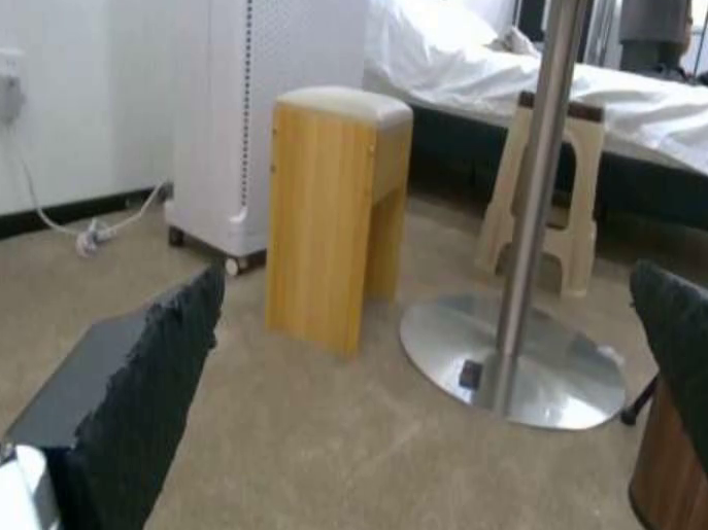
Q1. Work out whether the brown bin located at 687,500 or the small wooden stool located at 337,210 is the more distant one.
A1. the small wooden stool

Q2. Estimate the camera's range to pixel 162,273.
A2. ~141.0 cm

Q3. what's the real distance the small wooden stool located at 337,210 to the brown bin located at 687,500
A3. ~75.9 cm

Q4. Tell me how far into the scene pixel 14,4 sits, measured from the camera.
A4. ~140.5 cm

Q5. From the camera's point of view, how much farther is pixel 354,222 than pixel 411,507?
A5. ~29.1 cm

